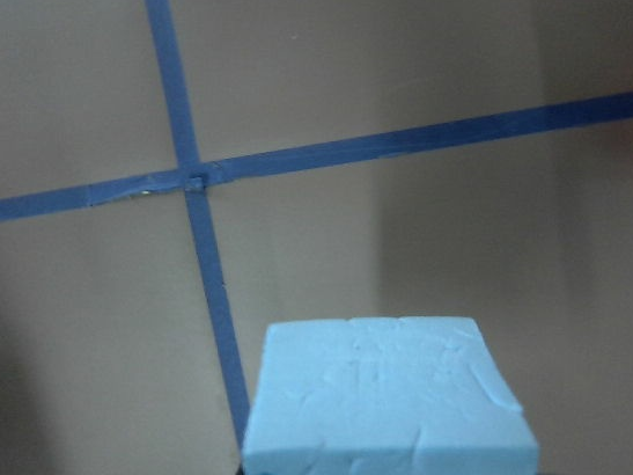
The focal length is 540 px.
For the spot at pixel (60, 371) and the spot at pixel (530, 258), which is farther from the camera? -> The spot at pixel (60, 371)
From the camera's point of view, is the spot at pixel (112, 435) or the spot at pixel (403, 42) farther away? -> The spot at pixel (112, 435)
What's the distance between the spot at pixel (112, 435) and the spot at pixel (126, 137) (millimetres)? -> 145 mm
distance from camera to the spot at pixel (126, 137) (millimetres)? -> 242 mm
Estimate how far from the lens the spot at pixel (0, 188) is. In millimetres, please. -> 255 mm
